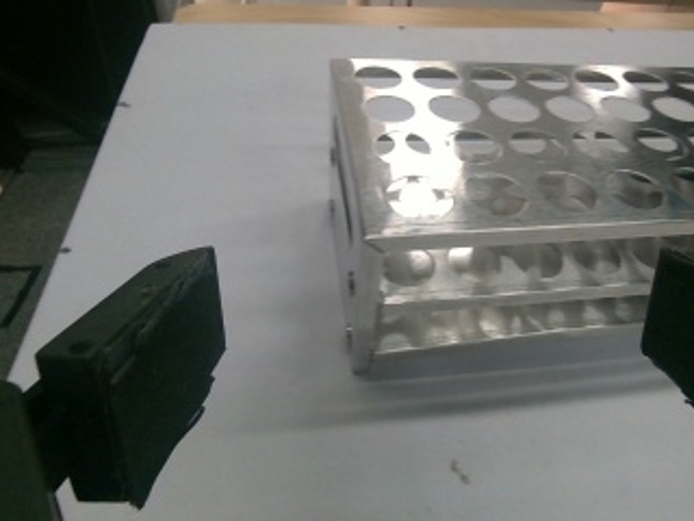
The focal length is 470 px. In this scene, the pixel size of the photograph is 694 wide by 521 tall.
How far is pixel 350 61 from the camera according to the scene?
0.191m

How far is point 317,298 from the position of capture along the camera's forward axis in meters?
0.202

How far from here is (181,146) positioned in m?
0.274

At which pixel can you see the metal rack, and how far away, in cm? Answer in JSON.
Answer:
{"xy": [575, 205], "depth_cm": 13.7}

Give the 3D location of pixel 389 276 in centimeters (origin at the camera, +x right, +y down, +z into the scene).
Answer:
(1.3, 0.5, 14.7)

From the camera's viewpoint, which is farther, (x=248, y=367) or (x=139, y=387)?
(x=248, y=367)

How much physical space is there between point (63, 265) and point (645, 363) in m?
0.249

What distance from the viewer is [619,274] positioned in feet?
0.504

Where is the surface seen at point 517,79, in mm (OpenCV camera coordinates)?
(70, -74, 187)

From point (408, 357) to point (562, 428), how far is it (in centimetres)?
6.1

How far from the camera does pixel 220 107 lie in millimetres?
304

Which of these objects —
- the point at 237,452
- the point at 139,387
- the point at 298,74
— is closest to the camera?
the point at 139,387

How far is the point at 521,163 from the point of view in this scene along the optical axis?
147 millimetres

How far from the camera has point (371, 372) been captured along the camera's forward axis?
17.8cm

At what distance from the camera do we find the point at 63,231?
118.9cm

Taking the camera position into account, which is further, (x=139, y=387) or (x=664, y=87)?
(x=664, y=87)

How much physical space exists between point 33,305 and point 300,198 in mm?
1022

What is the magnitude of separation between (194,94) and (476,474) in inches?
10.98
